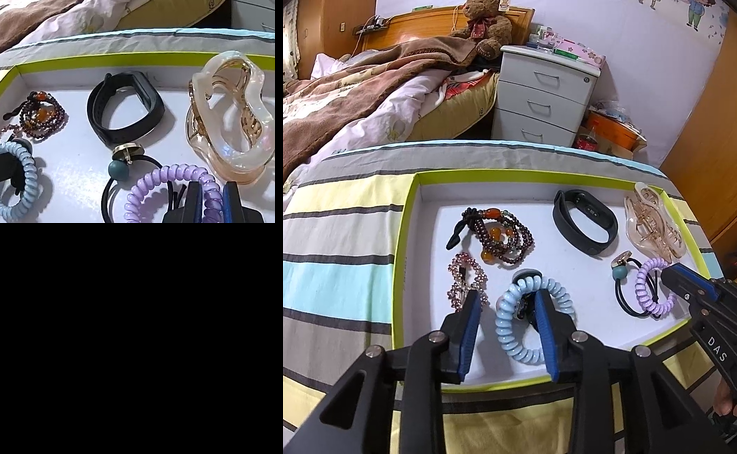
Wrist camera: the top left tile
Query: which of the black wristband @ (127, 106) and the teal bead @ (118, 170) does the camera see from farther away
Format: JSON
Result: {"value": "black wristband"}
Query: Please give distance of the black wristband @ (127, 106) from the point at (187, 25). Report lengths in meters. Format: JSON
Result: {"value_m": 0.728}
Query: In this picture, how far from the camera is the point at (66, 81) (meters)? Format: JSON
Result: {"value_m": 0.241}
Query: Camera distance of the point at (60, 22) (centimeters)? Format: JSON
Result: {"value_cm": 56.2}
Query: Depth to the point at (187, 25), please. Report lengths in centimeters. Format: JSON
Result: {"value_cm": 84.1}
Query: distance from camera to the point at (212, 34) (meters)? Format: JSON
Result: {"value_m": 0.252}
